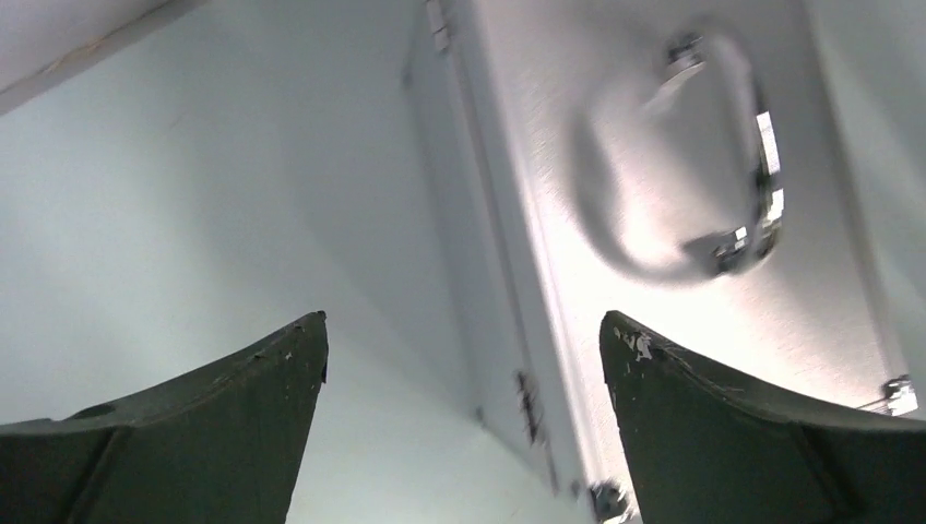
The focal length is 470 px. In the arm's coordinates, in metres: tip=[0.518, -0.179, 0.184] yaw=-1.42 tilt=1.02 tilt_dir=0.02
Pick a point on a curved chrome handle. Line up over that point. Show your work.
Curved chrome handle: pixel (744, 245)
Going straight down, the gripper lands at: (413, 325)
Error right in the image ≈ 0.118 m
Error up in the image ≈ 0.031 m
Image right, in the arm's axes = (cos(yaw), sin(yaw)) = (cos(-1.42), sin(-1.42)) = (0.150, -0.989)
Image up, in the arm's axes = (-sin(yaw), cos(yaw)) = (0.989, 0.150)
Move = error right · image right + error up · image up = 0.118 · (0.150, -0.989) + 0.031 · (0.989, 0.150) = (0.048, -0.112) m
Target = tip + move = (0.518, -0.179) + (0.048, -0.112) = (0.566, -0.291) m
Length of the move = √(0.048² + (-0.112)²) = 0.122 m
Lined up before moving (within 0.02 m)? 0.122 ≥ 0.02, so no
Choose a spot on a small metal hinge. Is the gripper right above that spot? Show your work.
Small metal hinge: pixel (529, 399)
Going straight down, the gripper lands at: (413, 325)
Error right in the image ≈ 0.038 m
Error up in the image ≈ -0.032 m
Image right, in the arm's axes = (cos(yaw), sin(yaw)) = (cos(-1.42), sin(-1.42)) = (0.150, -0.989)
Image up, in the arm's axes = (-sin(yaw), cos(yaw)) = (0.989, 0.150)
Move = error right · image right + error up · image up = 0.038 · (0.150, -0.989) + (-0.032) · (0.989, 0.150) = (-0.026, -0.042) m
Target = tip + move = (0.518, -0.179) + (-0.026, -0.042) = (0.492, -0.221) m
Length of the move = √((-0.026)² + (-0.042)²) = 0.049 m
Lined up (within 0.02 m)? 0.049 ≥ 0.02, so no
